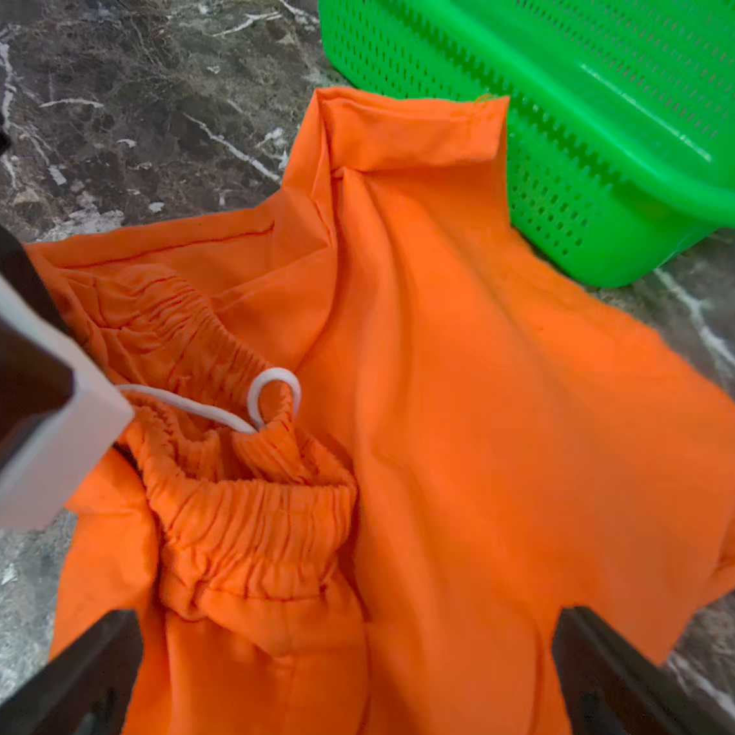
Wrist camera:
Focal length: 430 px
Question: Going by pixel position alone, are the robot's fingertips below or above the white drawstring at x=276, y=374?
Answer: below

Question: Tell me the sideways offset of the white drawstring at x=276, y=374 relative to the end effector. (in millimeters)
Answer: left by 33 mm

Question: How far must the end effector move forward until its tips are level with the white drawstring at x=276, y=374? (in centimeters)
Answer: 12.4 cm

